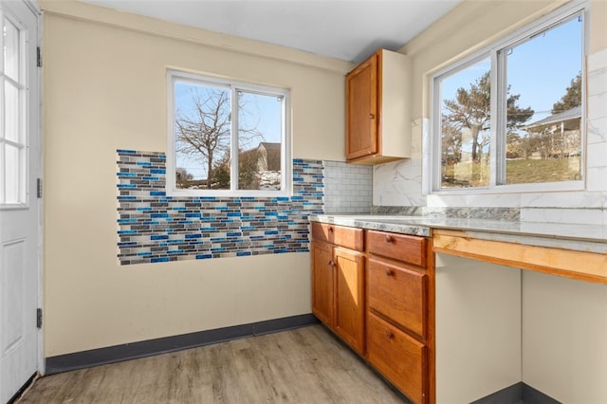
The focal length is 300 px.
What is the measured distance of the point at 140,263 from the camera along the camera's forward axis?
7.31ft

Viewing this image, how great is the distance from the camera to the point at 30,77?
1.86 metres

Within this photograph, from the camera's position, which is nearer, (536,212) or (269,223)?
(536,212)

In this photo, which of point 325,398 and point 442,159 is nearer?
point 325,398

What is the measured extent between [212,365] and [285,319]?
2.45 feet

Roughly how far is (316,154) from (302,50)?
36.5 inches

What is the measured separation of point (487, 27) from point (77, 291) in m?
3.26

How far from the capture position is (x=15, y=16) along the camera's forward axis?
1714 millimetres

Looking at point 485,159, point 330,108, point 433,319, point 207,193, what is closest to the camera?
point 433,319

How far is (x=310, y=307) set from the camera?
2754mm

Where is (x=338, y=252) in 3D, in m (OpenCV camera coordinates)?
(0.26, 0.38, 2.25)

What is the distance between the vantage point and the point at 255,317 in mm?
2555

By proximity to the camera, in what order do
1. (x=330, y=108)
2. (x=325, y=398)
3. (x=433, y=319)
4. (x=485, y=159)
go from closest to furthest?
1. (x=433, y=319)
2. (x=325, y=398)
3. (x=485, y=159)
4. (x=330, y=108)

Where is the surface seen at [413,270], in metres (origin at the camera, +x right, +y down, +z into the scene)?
(0.56, 0.35, 1.53)

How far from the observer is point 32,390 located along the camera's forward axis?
1793 mm

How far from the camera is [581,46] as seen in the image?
1558 mm

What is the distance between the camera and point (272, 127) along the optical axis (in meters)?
2.76

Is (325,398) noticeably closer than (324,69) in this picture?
Yes

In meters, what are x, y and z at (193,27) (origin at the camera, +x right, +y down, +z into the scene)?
(-0.86, -1.37, 2.34)

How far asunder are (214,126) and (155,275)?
1.29 meters

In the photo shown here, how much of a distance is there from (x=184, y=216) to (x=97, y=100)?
1.01 metres

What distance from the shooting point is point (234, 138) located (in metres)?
2.60

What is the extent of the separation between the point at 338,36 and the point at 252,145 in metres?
1.15
